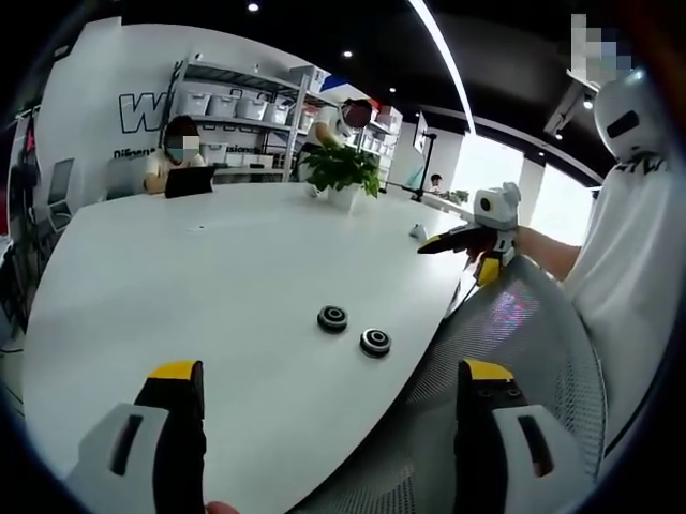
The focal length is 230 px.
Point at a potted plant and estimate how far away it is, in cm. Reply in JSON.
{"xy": [346, 170], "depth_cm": 90.5}
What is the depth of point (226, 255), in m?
0.44
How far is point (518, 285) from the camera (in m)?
0.27
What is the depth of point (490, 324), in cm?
27.1
